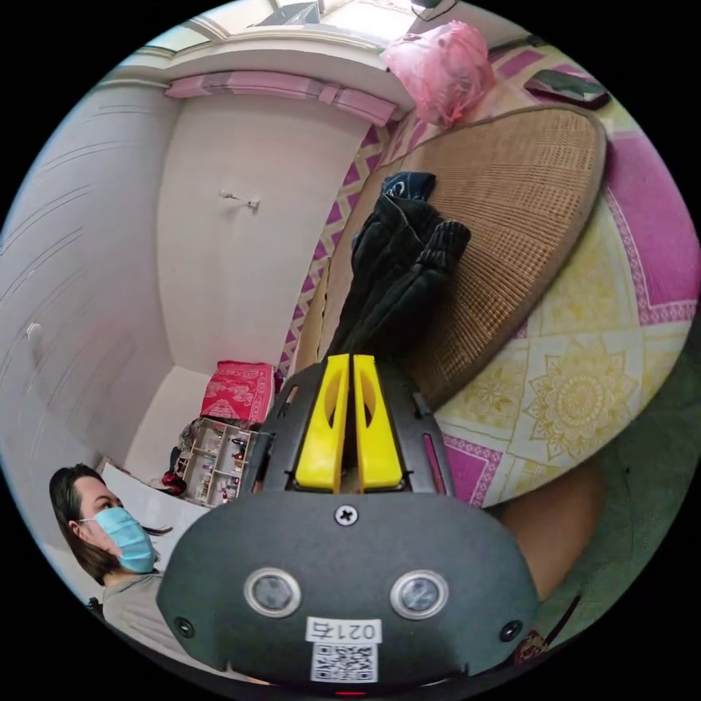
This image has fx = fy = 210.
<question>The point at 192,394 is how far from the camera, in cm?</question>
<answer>About 354.9 cm</answer>
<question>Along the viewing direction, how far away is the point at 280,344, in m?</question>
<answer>About 3.553 m</answer>
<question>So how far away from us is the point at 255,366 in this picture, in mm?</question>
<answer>About 3839 mm</answer>
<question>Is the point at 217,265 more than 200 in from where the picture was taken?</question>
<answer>No</answer>
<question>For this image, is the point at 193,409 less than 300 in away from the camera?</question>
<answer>Yes</answer>
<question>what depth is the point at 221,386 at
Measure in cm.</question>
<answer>About 343.8 cm</answer>
